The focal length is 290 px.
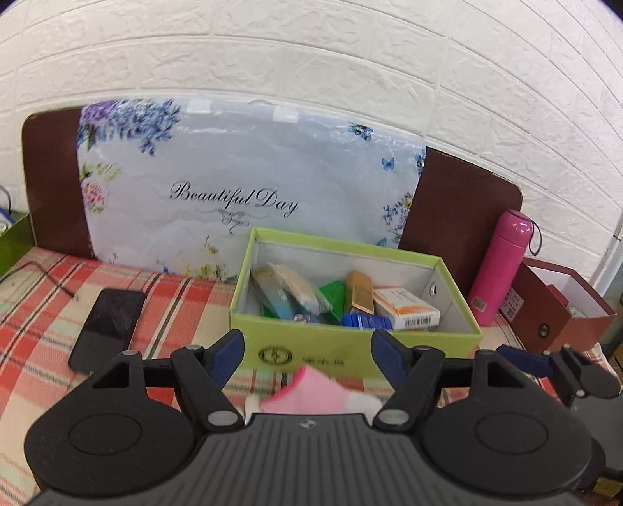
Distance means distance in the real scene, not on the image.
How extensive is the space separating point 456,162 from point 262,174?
265mm

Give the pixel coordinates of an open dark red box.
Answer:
[561, 307]

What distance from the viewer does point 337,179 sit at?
355 mm

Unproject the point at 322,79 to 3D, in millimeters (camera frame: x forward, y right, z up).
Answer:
(306, 19, 227)

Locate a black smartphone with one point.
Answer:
(107, 329)

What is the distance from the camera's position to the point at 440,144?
1.160ft

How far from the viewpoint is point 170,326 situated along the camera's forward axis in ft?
1.066

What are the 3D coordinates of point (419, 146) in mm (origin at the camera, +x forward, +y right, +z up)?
(338, 148, 154)

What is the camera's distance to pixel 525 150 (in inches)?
13.84

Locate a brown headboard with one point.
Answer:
(51, 174)

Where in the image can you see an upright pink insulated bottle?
[500,264]

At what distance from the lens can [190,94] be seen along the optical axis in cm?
30.2

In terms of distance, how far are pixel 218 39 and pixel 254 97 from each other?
0.313 ft

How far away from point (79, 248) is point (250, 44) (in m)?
0.418

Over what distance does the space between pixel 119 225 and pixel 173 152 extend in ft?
0.489

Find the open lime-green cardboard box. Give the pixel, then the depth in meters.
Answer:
(350, 346), 0.278 meters

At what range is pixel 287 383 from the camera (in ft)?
0.971

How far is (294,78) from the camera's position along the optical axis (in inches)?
11.94

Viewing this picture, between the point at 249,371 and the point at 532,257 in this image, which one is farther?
the point at 532,257

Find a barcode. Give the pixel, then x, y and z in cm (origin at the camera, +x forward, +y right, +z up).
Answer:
(417, 321), at (32.6, 13.2, -7.0)

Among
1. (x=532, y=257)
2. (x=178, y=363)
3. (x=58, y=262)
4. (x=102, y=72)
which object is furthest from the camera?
(x=532, y=257)

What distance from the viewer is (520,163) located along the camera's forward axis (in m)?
0.365

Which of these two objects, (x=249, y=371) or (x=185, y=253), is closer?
(x=249, y=371)
